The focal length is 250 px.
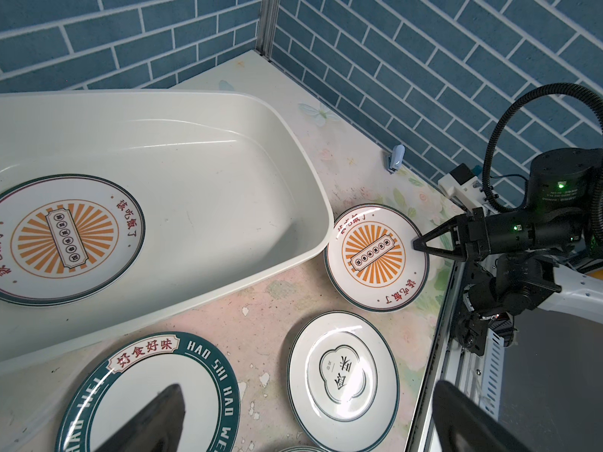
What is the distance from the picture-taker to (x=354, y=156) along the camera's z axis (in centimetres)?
64.1

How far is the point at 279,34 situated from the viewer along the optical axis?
2.473ft

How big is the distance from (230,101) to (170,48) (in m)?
0.19

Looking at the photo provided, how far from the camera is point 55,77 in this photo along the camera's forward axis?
0.40 meters

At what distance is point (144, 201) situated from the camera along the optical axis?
412 millimetres

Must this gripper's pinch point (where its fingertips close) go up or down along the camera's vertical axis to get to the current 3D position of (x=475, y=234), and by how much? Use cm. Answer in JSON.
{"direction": "up", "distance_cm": 4.6}

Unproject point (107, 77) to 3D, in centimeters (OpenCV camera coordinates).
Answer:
(-33.3, -23.7, 46.7)

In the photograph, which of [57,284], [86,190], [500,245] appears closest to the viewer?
[57,284]

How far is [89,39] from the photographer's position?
41.6 cm

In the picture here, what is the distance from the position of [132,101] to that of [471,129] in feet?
2.31

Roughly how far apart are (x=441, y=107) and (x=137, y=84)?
0.67 metres

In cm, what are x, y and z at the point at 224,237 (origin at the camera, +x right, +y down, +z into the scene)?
(-12.7, 2.1, 42.2)

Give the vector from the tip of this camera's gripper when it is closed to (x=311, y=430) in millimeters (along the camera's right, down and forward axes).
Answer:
(12, 202, 235)

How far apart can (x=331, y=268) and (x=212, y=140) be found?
32.3 centimetres

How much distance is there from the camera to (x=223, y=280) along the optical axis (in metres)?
0.39

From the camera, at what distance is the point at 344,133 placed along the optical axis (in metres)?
0.68

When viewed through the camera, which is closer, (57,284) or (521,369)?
(57,284)

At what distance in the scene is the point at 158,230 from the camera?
396mm

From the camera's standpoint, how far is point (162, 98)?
42.9 centimetres

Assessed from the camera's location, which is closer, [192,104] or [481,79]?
[192,104]

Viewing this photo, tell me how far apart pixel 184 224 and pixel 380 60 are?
23.05 inches

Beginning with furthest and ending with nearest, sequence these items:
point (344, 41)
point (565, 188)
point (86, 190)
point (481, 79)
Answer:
point (344, 41)
point (481, 79)
point (86, 190)
point (565, 188)

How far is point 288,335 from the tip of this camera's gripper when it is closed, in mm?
309

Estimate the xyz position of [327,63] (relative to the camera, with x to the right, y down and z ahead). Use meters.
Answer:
(0.072, -0.409, 0.724)

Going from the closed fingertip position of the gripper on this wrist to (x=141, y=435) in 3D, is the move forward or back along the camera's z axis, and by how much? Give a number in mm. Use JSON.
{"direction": "back", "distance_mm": 23}

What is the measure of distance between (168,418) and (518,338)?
68.4 cm

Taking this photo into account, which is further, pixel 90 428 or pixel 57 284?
pixel 57 284
